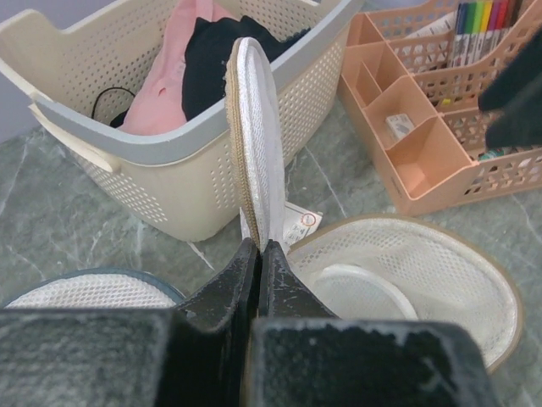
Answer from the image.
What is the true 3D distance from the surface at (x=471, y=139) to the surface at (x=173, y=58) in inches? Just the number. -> 17.0
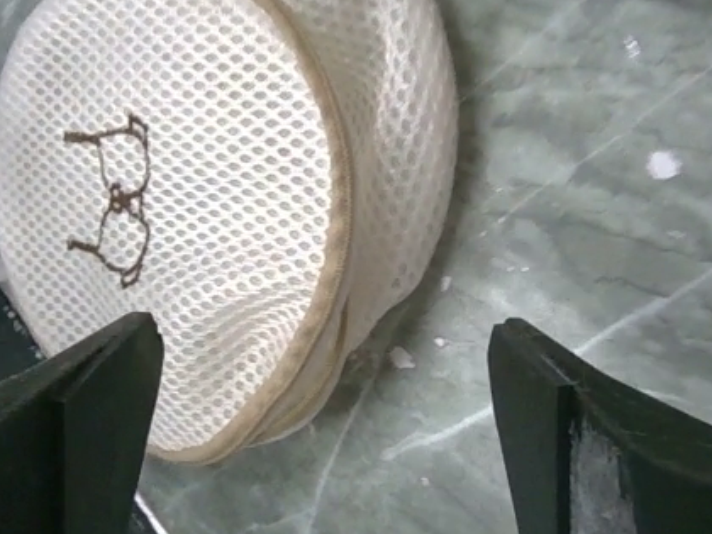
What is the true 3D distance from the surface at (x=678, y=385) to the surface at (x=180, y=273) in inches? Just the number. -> 5.6
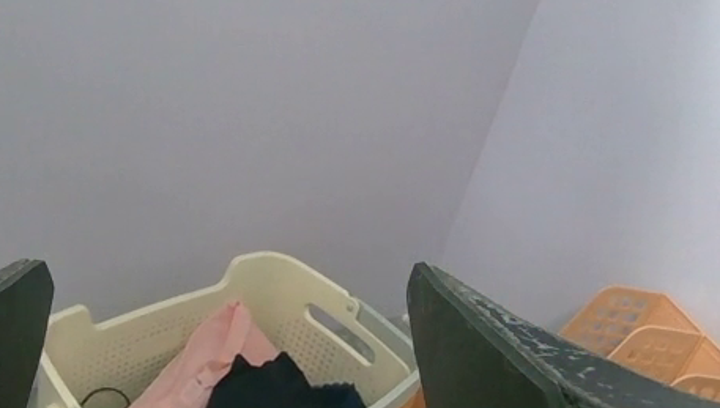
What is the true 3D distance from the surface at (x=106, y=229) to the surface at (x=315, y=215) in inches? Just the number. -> 12.1
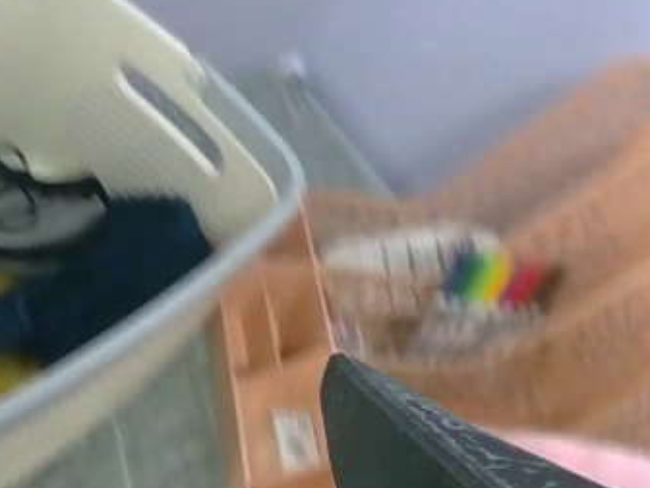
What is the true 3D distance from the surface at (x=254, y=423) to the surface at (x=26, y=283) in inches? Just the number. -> 7.7
